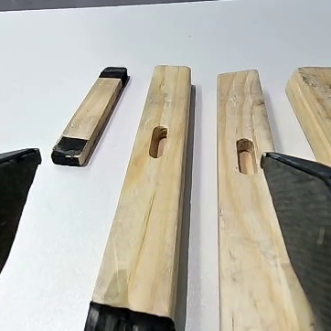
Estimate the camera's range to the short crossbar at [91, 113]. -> About 22.8cm.
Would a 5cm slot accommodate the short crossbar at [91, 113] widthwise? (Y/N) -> Y.
